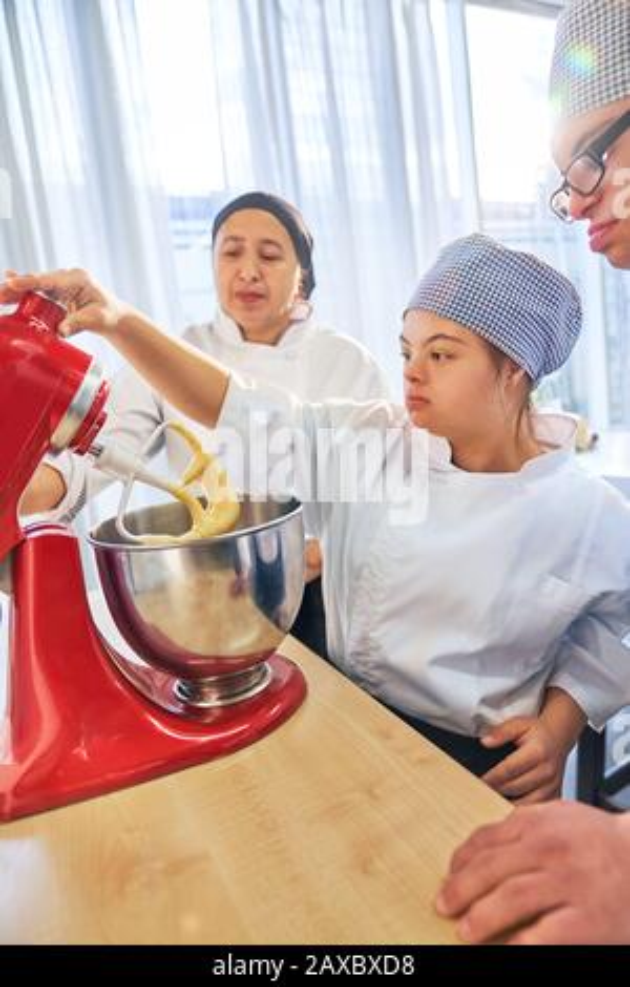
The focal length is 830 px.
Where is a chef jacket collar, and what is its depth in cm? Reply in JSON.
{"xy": [536, 467], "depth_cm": 107.0}
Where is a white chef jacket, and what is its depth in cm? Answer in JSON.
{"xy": [223, 343], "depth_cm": 174.1}
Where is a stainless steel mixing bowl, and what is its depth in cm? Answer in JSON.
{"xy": [206, 595], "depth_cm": 78.1}
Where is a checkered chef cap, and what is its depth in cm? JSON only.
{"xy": [505, 301], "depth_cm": 105.6}
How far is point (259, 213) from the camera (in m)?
1.666
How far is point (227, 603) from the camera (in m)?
0.792
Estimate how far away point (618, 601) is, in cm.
104.5
